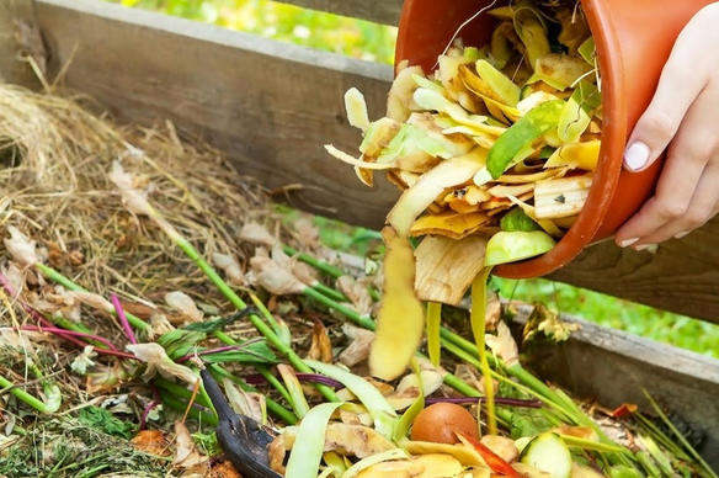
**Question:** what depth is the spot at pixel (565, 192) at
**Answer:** About 31.9 inches.

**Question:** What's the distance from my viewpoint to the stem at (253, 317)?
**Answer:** About 38.5 inches.

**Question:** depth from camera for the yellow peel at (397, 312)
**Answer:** About 34.9 inches.

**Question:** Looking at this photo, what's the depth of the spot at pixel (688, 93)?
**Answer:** About 30.7 inches.

